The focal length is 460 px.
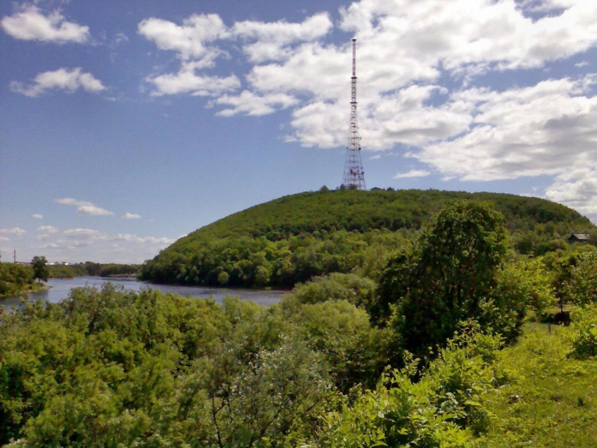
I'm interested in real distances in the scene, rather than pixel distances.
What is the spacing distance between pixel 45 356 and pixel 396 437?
49.8 ft

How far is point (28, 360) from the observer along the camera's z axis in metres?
16.1

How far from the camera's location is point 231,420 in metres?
11.1

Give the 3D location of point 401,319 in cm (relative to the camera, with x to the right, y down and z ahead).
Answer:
(413, 383, 1823)

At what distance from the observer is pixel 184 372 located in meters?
20.7

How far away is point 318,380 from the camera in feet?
39.8

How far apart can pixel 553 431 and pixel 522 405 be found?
899mm

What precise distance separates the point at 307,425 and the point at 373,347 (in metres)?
8.97

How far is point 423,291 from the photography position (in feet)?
60.8

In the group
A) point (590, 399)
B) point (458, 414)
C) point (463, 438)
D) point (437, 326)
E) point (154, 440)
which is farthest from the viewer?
point (437, 326)

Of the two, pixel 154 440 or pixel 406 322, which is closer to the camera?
pixel 154 440

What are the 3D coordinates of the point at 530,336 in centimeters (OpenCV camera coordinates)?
(713, 347, 1400)

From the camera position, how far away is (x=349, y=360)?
64.3ft

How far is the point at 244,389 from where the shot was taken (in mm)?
11180

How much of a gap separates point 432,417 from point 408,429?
0.42 metres

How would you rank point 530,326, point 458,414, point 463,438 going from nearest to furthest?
point 463,438 < point 458,414 < point 530,326

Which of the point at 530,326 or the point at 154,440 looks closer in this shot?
the point at 154,440

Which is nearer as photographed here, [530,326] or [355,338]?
[355,338]

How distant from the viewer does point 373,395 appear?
7629mm

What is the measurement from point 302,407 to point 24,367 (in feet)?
35.7

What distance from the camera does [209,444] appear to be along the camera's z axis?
11.3 meters

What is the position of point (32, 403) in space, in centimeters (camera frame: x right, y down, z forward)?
(-910, 612, 1555)

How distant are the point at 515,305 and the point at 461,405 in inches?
458
